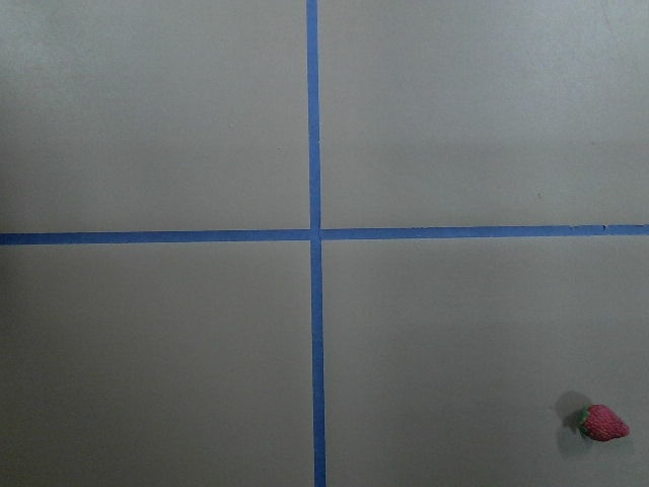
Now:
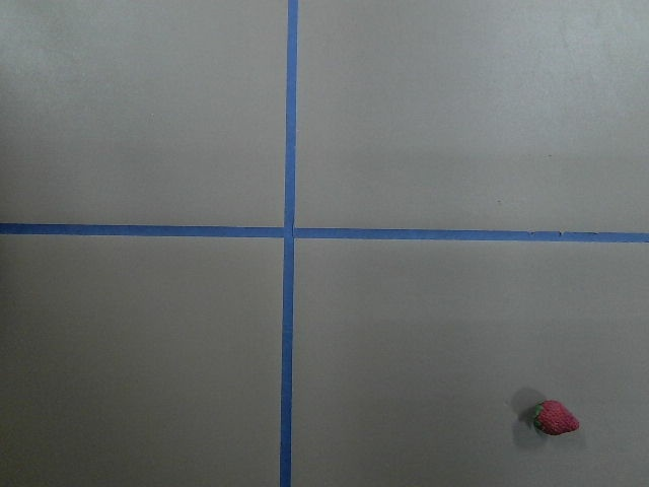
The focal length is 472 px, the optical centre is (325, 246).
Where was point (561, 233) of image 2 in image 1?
[605, 227]
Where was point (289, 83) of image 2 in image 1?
[310, 72]
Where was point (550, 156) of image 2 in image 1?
[592, 144]
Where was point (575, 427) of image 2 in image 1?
[625, 433]
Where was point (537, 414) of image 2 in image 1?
[584, 420]
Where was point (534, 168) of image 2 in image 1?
[576, 157]
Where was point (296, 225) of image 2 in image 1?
[323, 226]
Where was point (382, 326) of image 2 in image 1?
[418, 331]
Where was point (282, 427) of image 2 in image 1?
[315, 440]
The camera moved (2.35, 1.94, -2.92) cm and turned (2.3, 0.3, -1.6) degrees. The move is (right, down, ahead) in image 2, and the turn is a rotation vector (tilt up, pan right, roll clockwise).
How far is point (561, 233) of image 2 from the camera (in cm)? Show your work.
Match in image 1: (605, 227)
Lens distortion: small
Corrected for the turn = (605, 227) rotated by (-2.3, -0.3, 1.6) degrees = (602, 254)
Disparity in x = 602 − 561 = 41 px
Pixels from centre = 602 − 325 = 277 px
Depth = (focal length × move right − pixels from centre × move ahead) / disparity = (472 × 2.35 − 277 × (-2.92)) / 41 = (1109.2 − (-808.84)) / 41 = 1918.04 / 41 = 46.8 cm
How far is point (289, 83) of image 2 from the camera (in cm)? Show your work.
Match in image 1: (310, 72)
Lens distortion: small
Corrected for the turn = (310, 72) rotated by (-2.3, -0.3, 1.6) degrees = (312, 93)
Disparity in x = 312 − 289 = 23 px
Pixels from centre = 312 − 325 = -13 px
Depth = (focal length × move right − pixels from centre × move ahead) / disparity = (472 × 2.35 − (-13) × (-2.92)) / 23 = (1109.2 − 37.96) / 23 = 1071.24 / 23 = 46.6 cm
